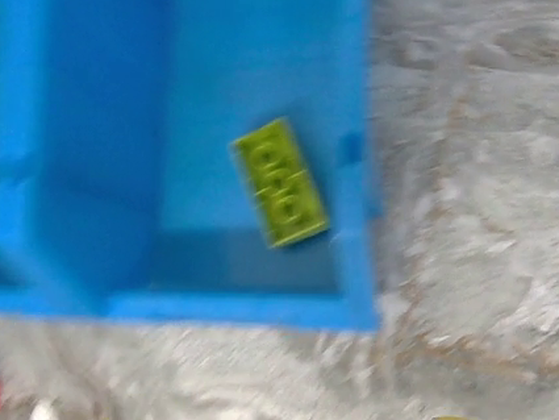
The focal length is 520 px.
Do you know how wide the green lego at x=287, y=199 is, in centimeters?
3.1 centimeters
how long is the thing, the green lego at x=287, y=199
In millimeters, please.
67 millimeters
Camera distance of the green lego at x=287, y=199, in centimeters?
27.5 centimeters
